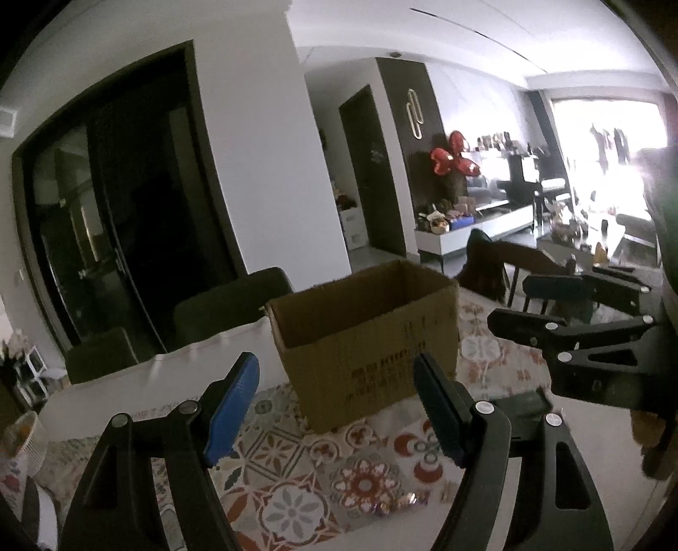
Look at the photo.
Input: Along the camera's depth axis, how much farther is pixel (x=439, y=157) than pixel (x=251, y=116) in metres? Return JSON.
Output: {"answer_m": 1.2}
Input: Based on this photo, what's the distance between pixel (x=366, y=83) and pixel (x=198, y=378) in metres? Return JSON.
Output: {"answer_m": 3.1}
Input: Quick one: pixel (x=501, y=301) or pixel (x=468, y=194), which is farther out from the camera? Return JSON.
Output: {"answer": "pixel (x=468, y=194)"}
